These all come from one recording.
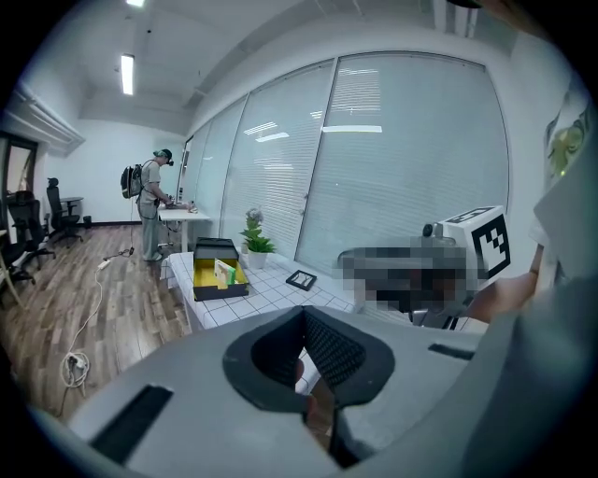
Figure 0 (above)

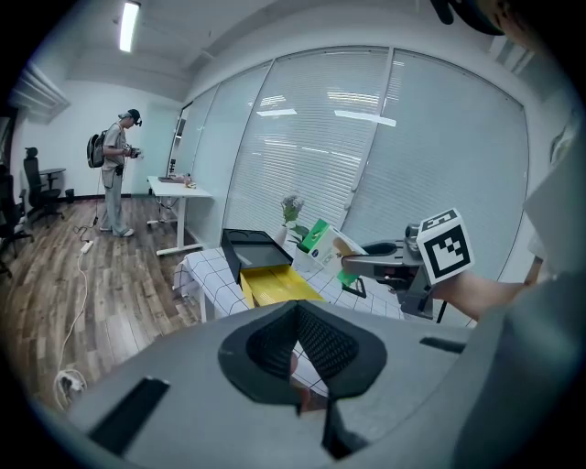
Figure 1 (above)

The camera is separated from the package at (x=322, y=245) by 25.1 cm.
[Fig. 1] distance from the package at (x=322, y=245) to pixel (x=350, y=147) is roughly 74.2 cm
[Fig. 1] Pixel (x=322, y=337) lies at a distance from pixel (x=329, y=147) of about 92.7 cm.
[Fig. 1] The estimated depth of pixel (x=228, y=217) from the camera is 130.8 cm.
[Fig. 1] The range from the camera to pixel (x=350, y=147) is 69.7 cm.
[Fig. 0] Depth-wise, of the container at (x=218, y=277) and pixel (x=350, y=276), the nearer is pixel (x=350, y=276).
